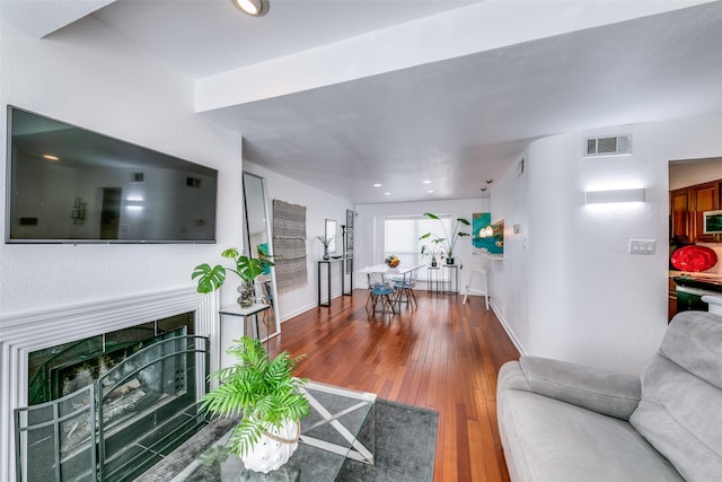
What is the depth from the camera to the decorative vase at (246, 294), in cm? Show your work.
Opposite edges: (245, 280), (245, 307)
Actual size across the view ≈ 24.7 cm
Apparent size = 307 - 280 = 27 px
Focal length ≈ 260 px
Depth = focal length * actual size / apparent size = 260 * 24.7 / 27 = 237.9 cm
